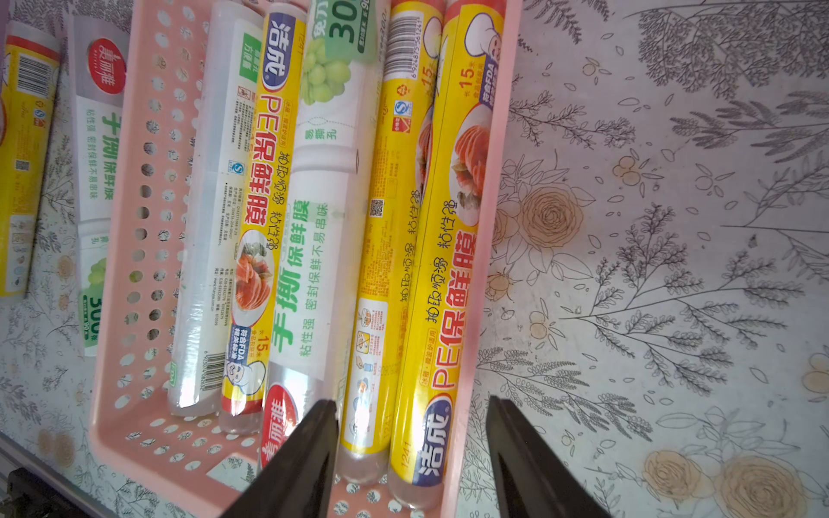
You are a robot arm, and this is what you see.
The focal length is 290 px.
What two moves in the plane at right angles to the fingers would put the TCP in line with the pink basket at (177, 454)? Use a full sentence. Depth aside, aligning with the pink basket needs a move of 16 cm to the left and 12 cm down.
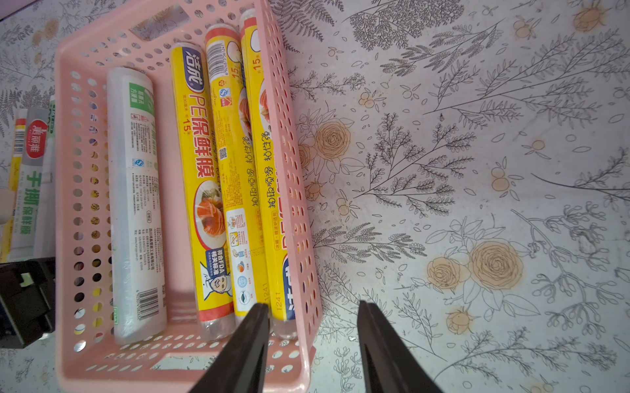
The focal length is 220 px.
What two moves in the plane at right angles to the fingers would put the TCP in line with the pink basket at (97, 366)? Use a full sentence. Depth aside, aligning with the pink basket needs a move of 21 cm to the left and 15 cm down.
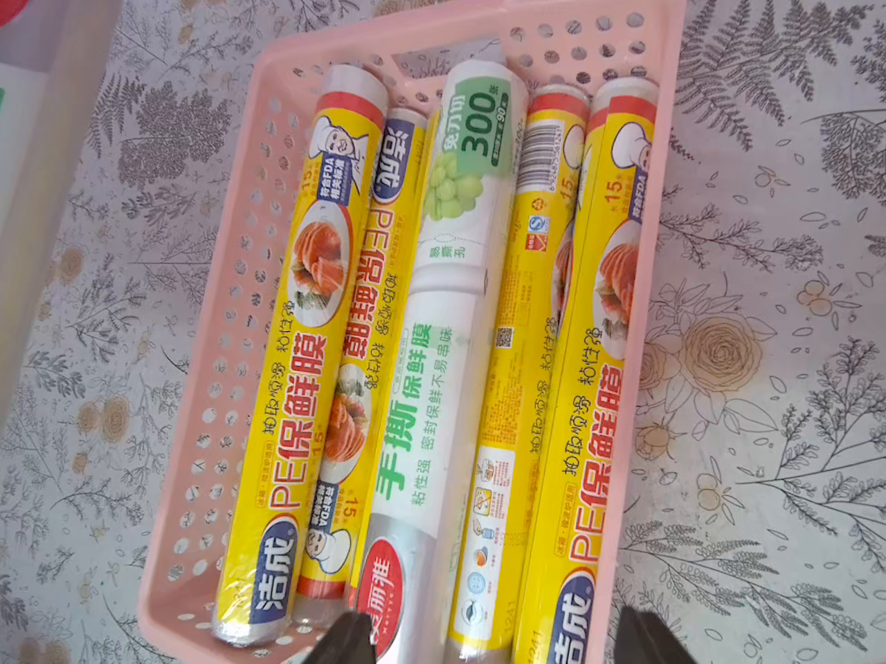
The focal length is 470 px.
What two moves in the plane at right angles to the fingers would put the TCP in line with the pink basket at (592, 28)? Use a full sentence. Depth aside, aligning with the pink basket needs a move of 5 cm to the right and 13 cm up.
